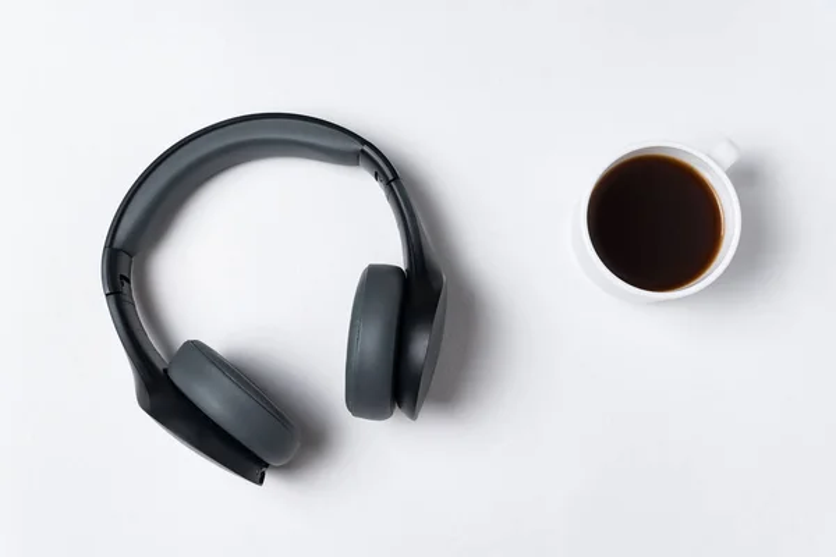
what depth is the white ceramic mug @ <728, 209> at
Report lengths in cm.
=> About 61.1 centimetres from the camera.
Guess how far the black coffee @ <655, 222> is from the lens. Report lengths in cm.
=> The camera is 62.2 centimetres from the black coffee @ <655, 222>.
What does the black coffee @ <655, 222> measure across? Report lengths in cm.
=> It's about 6.8 centimetres across.
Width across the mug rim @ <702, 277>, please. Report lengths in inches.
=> Probably around 3.2 inches.
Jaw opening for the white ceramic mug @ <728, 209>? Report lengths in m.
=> Around 0.081 metres, I'd say.
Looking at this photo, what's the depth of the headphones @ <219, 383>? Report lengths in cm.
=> I'd say 57.5 centimetres.
